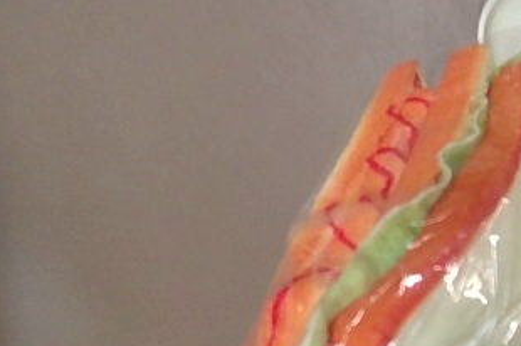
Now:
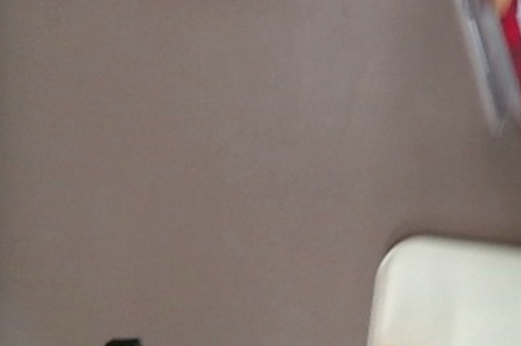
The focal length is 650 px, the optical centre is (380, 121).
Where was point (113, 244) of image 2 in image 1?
[117, 123]
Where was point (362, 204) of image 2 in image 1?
out of view
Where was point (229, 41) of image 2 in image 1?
out of view
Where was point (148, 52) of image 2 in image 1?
out of view
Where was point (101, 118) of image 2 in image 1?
out of view
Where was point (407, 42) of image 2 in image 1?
out of view
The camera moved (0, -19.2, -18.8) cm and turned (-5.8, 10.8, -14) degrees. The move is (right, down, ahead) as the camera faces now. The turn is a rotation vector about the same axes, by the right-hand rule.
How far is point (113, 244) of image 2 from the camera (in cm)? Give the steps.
In image 1: (117, 123)
Lens distortion: small
With the camera's turn undone = (117, 123) rotated by (5.8, -10.8, 14) degrees = (-25, -33)
Parallax in y = -33 - 244 = -277 px
Pixels from centre = -33 - 121 = -154 px
Depth = (focal length * move down - pixels from centre * move ahead) / parallax = (650 * (-19.2) - (-154) * (-18.8)) / (-277) = (-12480 - 2895.2) / (-277) = -15375.2 / (-277) = 55.5 cm
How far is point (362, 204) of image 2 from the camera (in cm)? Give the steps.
In image 1: out of view, so can't triangulate
Estimated depth ≈ 52.6 cm
